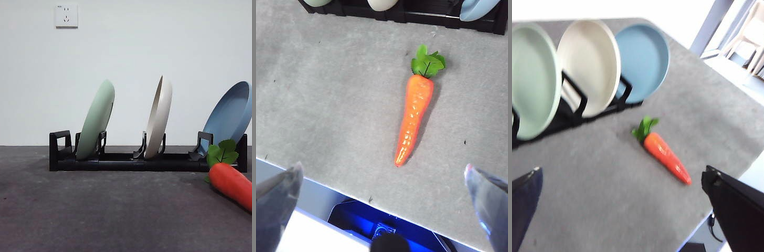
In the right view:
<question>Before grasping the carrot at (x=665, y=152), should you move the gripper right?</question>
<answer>Yes</answer>
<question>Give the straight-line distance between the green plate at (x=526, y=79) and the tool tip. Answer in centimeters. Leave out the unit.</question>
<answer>39.8</answer>
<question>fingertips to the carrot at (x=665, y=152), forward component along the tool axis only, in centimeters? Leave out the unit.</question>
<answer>36.9</answer>
